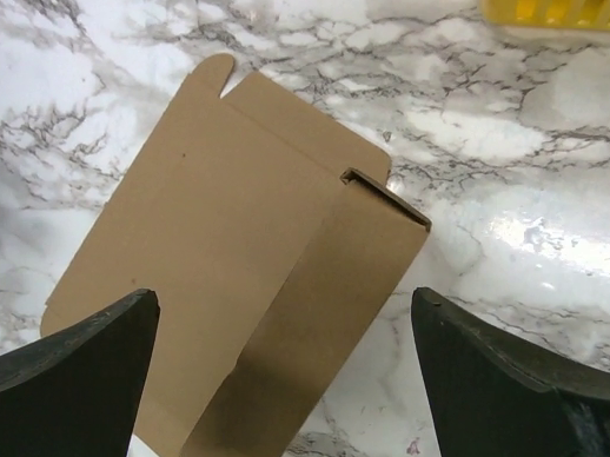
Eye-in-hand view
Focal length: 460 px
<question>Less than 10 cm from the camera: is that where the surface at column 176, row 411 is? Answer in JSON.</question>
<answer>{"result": false}</answer>
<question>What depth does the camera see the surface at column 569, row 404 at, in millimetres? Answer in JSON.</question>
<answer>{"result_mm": 62}</answer>
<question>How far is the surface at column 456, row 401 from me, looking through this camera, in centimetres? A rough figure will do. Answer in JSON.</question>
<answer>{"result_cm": 11}</answer>
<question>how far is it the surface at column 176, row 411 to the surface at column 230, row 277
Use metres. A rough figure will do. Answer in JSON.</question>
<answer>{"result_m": 0.10}</answer>
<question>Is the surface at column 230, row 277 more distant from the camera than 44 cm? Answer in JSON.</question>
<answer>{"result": false}</answer>
